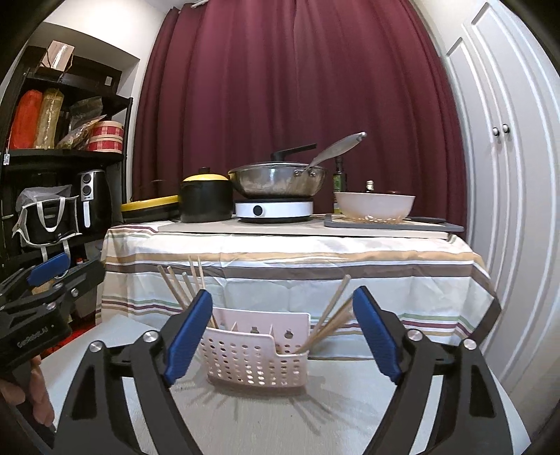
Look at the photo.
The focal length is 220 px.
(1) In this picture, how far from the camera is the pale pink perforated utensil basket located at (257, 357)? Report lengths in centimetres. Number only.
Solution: 28.5
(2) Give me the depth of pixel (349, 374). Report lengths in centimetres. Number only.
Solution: 33.8
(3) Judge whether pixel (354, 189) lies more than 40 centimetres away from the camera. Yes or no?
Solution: yes
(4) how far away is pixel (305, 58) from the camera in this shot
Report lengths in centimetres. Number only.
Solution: 79.9
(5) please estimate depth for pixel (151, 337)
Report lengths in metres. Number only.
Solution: 0.074
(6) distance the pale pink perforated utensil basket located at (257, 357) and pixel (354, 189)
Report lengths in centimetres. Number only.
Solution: 83.1
